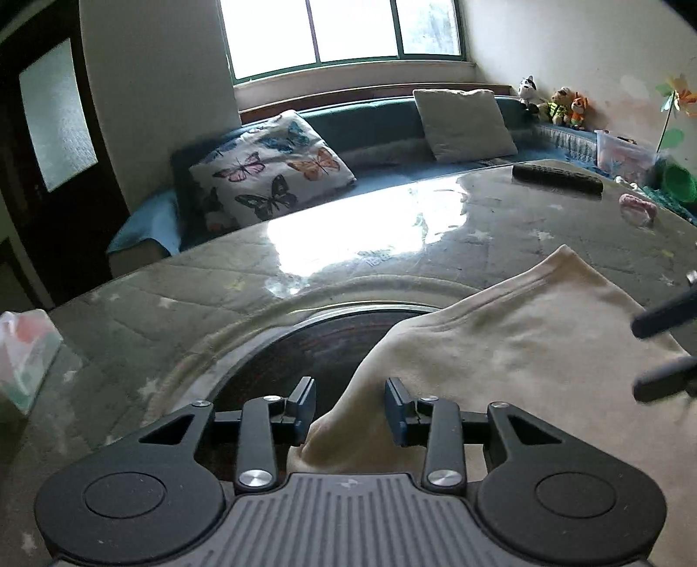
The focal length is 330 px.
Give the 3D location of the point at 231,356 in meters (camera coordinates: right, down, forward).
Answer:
(-0.091, 0.038, 0.232)

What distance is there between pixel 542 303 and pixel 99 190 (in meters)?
2.16

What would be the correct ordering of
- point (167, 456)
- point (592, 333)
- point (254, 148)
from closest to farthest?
1. point (167, 456)
2. point (592, 333)
3. point (254, 148)

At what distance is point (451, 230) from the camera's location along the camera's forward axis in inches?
13.02

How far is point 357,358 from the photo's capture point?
0.711 ft

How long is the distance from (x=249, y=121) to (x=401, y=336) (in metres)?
2.00

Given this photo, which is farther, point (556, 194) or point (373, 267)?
point (556, 194)

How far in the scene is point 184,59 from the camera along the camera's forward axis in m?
1.15

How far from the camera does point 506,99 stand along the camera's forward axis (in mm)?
1671

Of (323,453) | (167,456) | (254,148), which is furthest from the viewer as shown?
(254,148)

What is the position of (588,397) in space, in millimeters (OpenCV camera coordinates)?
(144, 55, 152)

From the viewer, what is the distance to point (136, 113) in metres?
1.20

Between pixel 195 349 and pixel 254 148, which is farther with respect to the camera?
pixel 254 148

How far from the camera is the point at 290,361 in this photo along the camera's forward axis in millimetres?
223

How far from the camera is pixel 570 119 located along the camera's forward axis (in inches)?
59.36

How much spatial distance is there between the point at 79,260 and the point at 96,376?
6.878ft

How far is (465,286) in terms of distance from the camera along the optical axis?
25.7 centimetres

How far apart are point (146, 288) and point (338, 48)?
2.55 meters

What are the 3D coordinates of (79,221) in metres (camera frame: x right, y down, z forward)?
(-1.726, -0.541, 1.463)

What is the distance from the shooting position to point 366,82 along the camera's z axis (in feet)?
6.65

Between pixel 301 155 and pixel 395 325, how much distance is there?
1.30 meters

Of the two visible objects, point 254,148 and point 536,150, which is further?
point 536,150

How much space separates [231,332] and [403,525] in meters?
0.23
